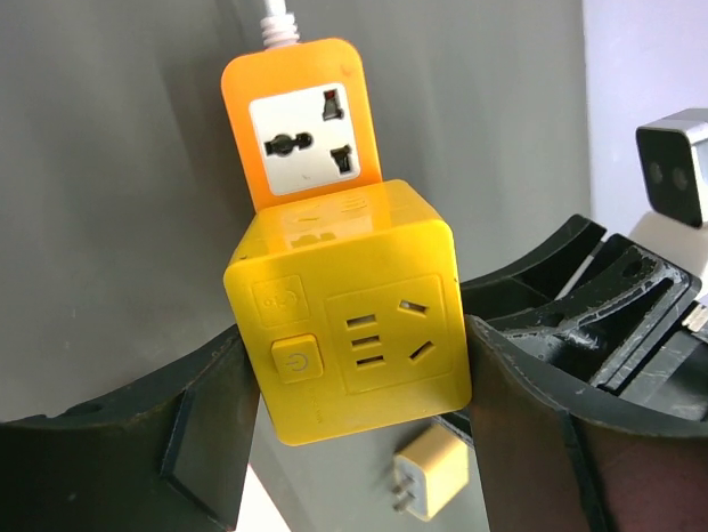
Point (162, 434) is how far from the camera? No need to be exact.
7 centimeters
How far from the camera would you say point (457, 461) is? No need to be exact.
28 centimeters
Point (457, 461) and point (650, 389): distance? No need to be exact.
15 centimeters
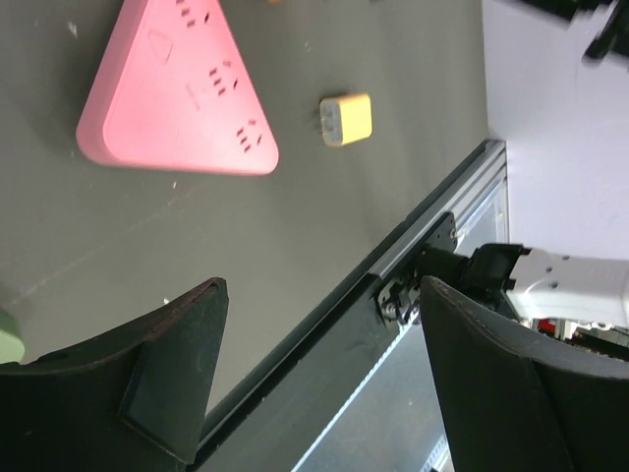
Point (65, 206) is how far from the camera? No need to be exact.
23 centimeters
How far from the camera would you say point (504, 282) is? No need to be exact.
42 centimeters
Point (496, 69) and point (433, 320): distance? No need to be exact.
63 centimeters
